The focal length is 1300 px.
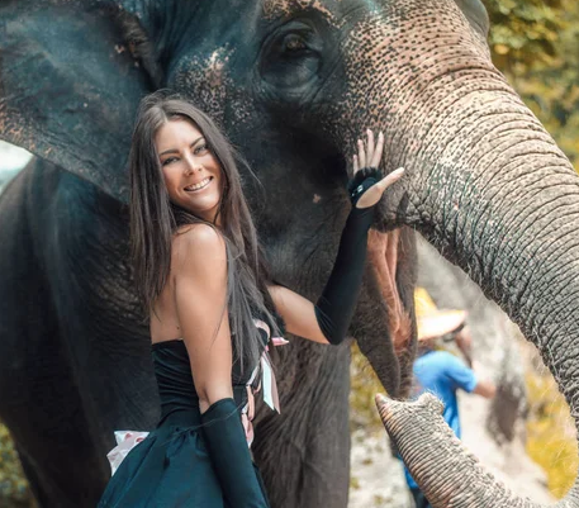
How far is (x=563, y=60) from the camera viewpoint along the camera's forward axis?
27.6ft

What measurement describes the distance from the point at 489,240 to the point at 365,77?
24.7 inches

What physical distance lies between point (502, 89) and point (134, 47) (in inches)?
49.0

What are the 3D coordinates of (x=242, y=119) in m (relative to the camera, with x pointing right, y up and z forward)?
(-0.13, 0.37, 3.55)

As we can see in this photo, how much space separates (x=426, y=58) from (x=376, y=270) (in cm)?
73

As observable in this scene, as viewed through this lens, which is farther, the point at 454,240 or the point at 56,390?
the point at 56,390

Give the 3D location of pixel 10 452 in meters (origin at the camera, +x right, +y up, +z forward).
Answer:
(-1.56, -1.11, 7.26)

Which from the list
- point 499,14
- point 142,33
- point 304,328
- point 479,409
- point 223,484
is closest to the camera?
point 223,484

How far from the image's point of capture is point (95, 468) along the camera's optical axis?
16.0 ft

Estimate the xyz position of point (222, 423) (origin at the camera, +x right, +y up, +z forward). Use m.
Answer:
(-0.13, -0.34, 2.61)

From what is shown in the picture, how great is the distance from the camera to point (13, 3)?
3.93 m

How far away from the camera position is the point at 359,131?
3.34 metres

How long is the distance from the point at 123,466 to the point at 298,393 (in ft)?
6.09

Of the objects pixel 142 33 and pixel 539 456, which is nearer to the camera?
pixel 142 33

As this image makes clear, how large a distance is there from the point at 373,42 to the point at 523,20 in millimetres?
1451

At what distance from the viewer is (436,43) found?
3300 millimetres

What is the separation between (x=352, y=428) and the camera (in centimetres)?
722

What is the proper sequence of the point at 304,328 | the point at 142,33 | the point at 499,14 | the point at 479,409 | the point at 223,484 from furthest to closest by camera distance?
1. the point at 479,409
2. the point at 499,14
3. the point at 142,33
4. the point at 304,328
5. the point at 223,484

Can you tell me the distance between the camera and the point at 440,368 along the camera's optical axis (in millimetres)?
5196

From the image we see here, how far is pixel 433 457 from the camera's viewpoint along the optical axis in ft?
8.79

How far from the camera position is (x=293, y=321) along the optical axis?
3.17 metres

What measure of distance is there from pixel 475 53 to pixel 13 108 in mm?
1435

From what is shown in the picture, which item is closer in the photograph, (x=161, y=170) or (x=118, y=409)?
(x=161, y=170)
